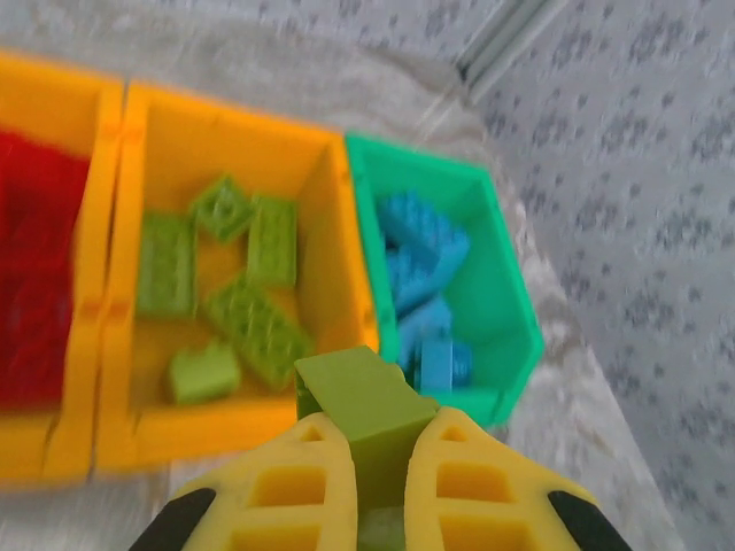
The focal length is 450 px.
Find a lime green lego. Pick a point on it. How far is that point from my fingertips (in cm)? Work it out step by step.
Where the fingertips would meet: pixel (379, 445), depth ≈ 9.3 cm
Lime green lego: pixel (204, 375), depth ≈ 22.2 cm
Forward = object depth - fingertip depth = 22.2 - 9.3 = 12.9 cm
Right of the fingertips ≈ -8.4 cm
Down from the fingertips ≈ 1.4 cm
Distance = sqrt(forward^2 + right^2 + down^2) = sqrt(12.9^2 + (-8.4)^2 + 1.4^2) = 15.5 cm
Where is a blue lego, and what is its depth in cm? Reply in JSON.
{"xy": [430, 318], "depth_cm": 30.8}
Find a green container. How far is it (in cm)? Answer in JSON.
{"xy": [488, 299], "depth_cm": 31.5}
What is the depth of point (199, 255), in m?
0.280
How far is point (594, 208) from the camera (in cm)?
49.3
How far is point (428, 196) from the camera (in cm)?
33.9
